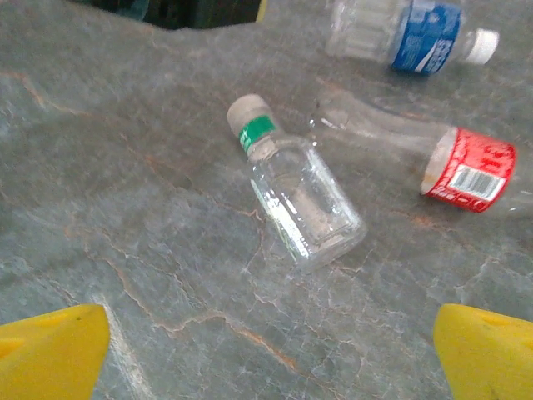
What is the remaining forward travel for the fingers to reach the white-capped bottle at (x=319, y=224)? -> 13.6 cm
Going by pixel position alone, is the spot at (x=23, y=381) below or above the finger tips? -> below
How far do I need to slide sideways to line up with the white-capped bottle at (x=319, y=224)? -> right 3.6 cm
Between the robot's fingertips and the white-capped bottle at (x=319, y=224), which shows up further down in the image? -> the robot's fingertips
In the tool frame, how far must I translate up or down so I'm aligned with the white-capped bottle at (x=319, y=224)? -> down 4.9 cm
